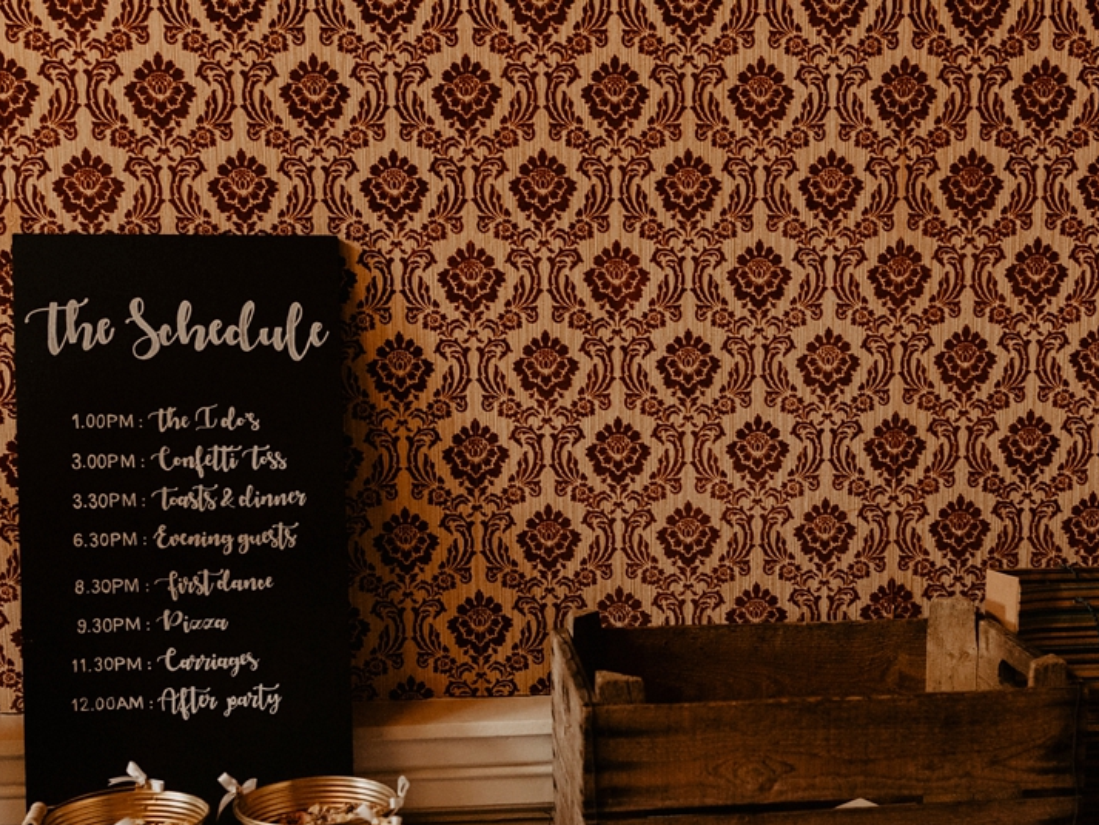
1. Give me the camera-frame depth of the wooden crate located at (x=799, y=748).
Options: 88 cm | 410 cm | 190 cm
190 cm
